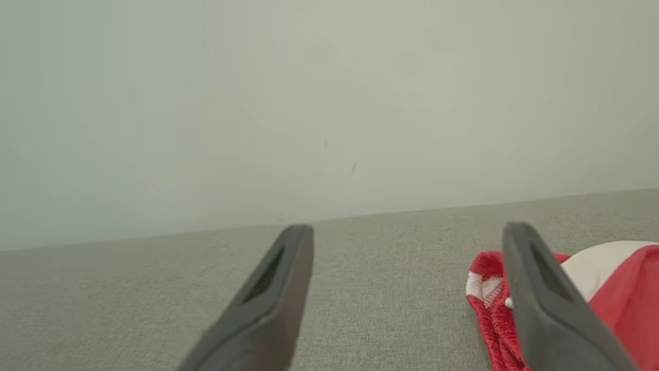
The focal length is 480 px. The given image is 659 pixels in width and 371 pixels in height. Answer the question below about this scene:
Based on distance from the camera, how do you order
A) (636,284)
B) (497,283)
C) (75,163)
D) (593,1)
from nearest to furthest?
(636,284)
(497,283)
(593,1)
(75,163)

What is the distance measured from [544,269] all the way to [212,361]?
0.059 m

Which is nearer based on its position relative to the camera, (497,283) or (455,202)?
(497,283)

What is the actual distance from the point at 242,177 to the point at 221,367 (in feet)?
1.967

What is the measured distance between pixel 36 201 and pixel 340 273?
1.760 feet

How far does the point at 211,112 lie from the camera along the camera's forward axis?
63.7 cm

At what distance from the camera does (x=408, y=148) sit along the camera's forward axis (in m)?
0.611

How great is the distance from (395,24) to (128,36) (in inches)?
12.49

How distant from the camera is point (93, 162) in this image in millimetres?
693

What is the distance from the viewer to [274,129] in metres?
0.632

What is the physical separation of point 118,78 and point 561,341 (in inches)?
25.87

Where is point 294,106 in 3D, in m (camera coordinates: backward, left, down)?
(-0.615, 0.042, -0.098)

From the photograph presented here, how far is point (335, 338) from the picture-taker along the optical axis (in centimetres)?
31.9

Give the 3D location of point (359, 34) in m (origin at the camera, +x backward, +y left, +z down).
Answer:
(-0.565, -0.035, -0.177)

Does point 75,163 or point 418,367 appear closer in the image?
point 418,367

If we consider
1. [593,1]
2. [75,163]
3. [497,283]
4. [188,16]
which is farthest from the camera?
[75,163]

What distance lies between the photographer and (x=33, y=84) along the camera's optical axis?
663mm

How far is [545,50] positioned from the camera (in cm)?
53.2

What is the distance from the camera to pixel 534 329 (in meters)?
0.077

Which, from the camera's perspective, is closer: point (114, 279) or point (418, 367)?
point (418, 367)

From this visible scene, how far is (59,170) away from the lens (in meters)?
0.707

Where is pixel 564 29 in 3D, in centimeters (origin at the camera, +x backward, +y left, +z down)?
(-51.9, -27.2, -18.3)

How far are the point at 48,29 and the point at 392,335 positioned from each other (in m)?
0.567
